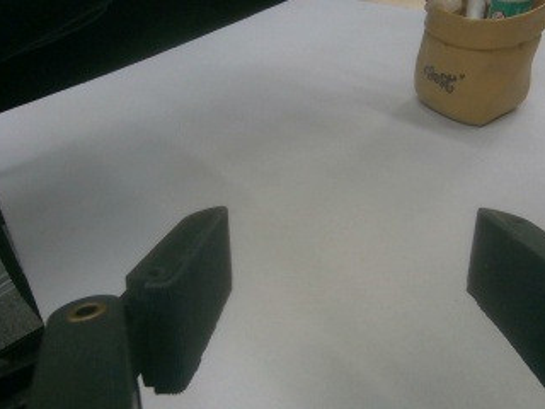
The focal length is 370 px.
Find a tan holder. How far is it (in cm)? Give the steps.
Location: (477, 72)
Endpoints: (422, 47), (531, 66)
Span in the image = sqrt((531 - 422)^2 + (66 - 47)^2) = 111 px
True span ≈ 7.6 cm
Distance = focal length * true span / span in the image = 370 * 7.6 / 111 = 25.3 cm
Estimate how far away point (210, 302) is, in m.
0.085
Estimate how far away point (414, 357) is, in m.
0.161
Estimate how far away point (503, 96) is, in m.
0.261
